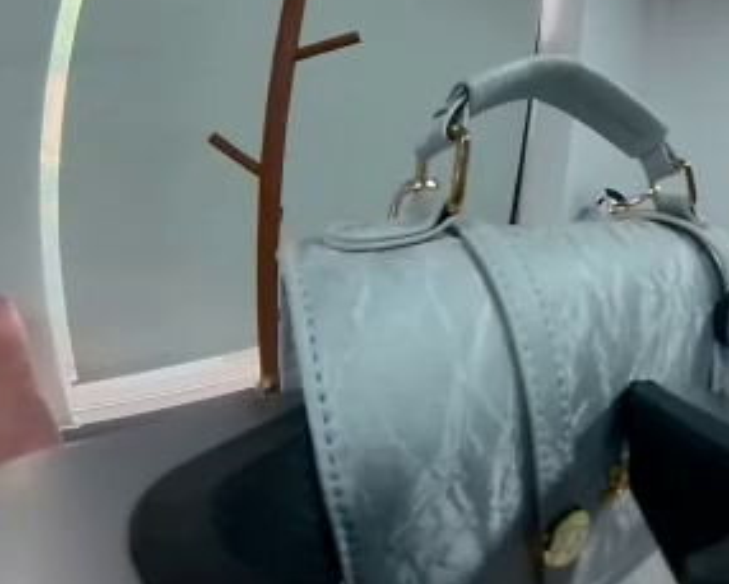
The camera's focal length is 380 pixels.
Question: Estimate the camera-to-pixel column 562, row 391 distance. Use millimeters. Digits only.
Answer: 92

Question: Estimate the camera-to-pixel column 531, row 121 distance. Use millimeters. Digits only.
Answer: 1583

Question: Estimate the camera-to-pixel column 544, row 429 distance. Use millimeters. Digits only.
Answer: 91

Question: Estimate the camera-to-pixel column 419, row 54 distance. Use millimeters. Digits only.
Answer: 1140

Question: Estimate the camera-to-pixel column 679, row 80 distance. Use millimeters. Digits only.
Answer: 1561

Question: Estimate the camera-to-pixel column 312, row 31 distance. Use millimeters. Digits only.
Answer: 948

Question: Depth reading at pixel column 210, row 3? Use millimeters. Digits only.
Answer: 797

